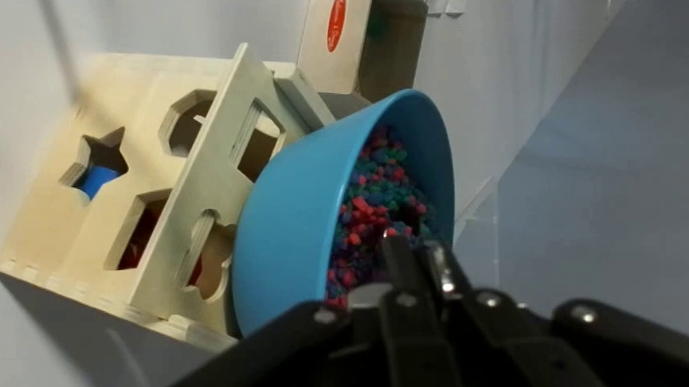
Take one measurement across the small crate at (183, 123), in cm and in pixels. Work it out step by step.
Real size ≈ 13.7 cm
Edge pixels: (108, 312), (223, 59)
Apparent size = sqrt((223 - 108)^2 + (312 - 59)^2) = 278 px
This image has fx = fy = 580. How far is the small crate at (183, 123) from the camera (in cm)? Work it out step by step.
Distance from the camera = focal length * real size / apparent size = 580 * 13.7 / 278 = 28.6 cm
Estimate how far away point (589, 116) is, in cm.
153.7
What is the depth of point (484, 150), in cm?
110.1
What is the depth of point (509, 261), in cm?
99.2
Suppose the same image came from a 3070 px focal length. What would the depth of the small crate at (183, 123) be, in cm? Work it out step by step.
Distance from the camera = focal length * real size / apparent size = 3070 * 13.7 / 278 = 151.3 cm
